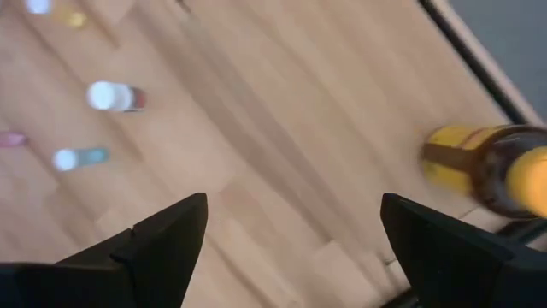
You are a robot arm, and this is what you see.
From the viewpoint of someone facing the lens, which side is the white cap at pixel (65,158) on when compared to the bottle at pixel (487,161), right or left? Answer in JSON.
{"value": "right"}

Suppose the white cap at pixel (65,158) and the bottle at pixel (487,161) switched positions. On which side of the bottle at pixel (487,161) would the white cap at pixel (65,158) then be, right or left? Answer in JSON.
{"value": "right"}

